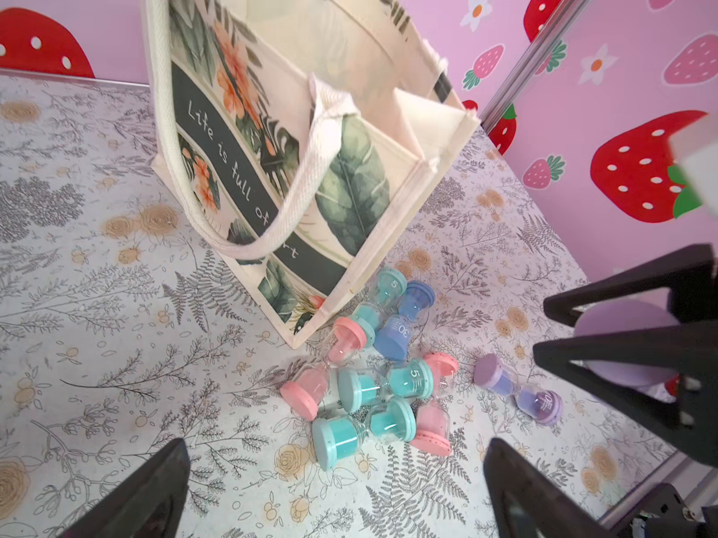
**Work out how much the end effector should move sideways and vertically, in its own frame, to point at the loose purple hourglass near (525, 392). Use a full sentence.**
In the end effector's frame, pointing the fingers straight at the loose purple hourglass near (525, 392) calls for a shift of 0.238 m to the right and 0.209 m down.

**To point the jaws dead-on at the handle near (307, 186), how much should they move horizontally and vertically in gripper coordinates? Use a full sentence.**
In the tool frame, pointing the fingers straight at the handle near (307, 186) calls for a shift of 0.020 m to the left and 0.052 m up.

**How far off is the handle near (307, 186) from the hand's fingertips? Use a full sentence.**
Right now, the handle near (307, 186) is 0.134 m from the gripper tips.

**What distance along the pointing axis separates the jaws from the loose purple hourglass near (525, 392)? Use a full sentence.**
The remaining forward travel before the fingers are even with the loose purple hourglass near (525, 392) is 0.221 m.

